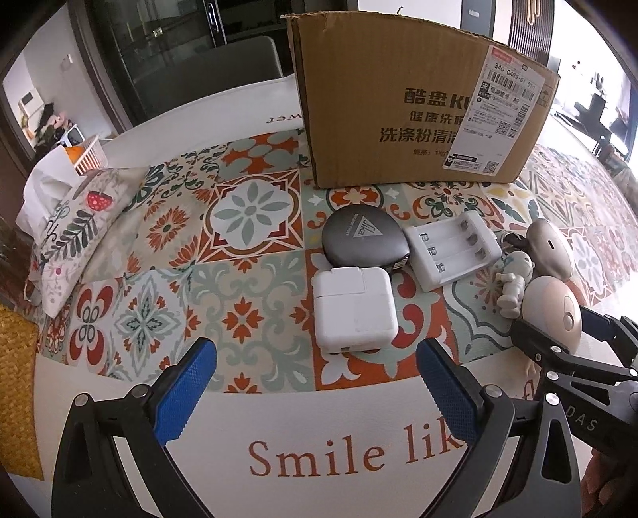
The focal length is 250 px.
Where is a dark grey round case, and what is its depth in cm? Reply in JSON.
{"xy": [365, 238], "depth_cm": 15.3}
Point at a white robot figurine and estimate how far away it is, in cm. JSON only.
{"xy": [514, 285], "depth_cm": 13.0}
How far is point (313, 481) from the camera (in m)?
0.107
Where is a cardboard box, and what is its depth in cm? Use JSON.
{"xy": [419, 100], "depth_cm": 13.5}
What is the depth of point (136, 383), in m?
0.141
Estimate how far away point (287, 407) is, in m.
0.132
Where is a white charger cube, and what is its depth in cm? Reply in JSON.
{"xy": [354, 310], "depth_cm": 12.9}
